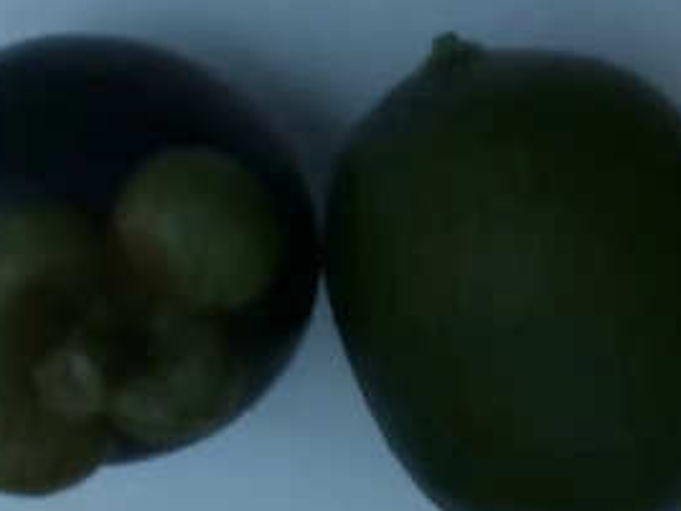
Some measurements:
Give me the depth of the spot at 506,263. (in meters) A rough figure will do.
0.19 m
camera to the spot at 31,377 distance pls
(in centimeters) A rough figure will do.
20 cm
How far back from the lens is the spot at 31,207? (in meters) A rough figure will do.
0.20 m
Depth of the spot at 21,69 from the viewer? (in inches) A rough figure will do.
8 in
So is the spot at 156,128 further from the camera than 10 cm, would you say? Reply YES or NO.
YES
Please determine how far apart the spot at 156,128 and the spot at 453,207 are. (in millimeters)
42 mm
